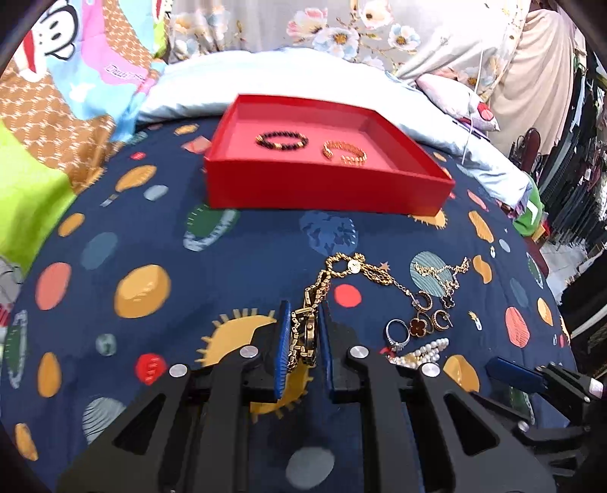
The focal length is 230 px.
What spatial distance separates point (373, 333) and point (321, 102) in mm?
354

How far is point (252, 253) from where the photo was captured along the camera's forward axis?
16.8 centimetres

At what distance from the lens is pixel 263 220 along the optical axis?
0.192m

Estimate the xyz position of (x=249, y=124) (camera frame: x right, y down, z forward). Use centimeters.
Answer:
(-8.4, -19.0, 32.3)

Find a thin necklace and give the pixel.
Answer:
[442,271]

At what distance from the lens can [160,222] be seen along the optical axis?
0.174 meters

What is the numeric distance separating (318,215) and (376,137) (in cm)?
24.3

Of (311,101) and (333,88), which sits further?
(333,88)

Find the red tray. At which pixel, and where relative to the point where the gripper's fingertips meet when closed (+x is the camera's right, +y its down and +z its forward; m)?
(326,189), offset (0.020, -0.082, 0.060)

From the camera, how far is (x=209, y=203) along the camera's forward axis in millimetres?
185

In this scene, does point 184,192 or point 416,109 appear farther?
point 416,109

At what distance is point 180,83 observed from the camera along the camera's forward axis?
37.0 centimetres

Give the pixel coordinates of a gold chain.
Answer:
(357, 267)

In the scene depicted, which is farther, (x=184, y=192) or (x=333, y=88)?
(x=333, y=88)

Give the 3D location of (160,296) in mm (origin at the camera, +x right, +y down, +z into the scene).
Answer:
(-95, 34, 132)

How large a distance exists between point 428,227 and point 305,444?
225 millimetres

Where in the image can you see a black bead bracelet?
(282, 140)

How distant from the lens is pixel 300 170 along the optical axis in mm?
172

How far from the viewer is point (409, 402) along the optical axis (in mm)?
61

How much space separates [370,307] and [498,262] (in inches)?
8.04

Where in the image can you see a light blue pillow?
(285, 76)

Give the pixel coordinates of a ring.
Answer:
(397, 332)

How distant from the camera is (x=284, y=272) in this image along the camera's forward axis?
0.163 meters
